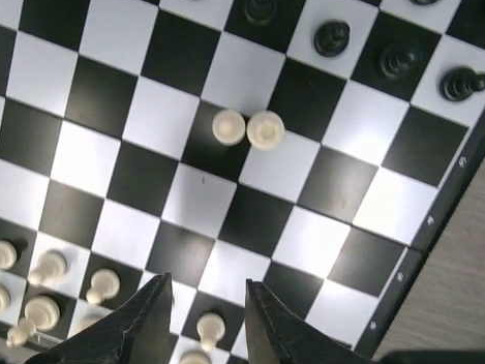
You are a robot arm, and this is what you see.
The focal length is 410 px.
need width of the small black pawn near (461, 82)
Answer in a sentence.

It measures about 1.9 cm.

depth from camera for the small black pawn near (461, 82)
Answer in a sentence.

The small black pawn near (461, 82) sits about 17.7 cm away.

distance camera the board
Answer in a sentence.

It's roughly 20.3 cm from the lens.

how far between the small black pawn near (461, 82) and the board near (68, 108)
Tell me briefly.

Approximately 18.4 cm.

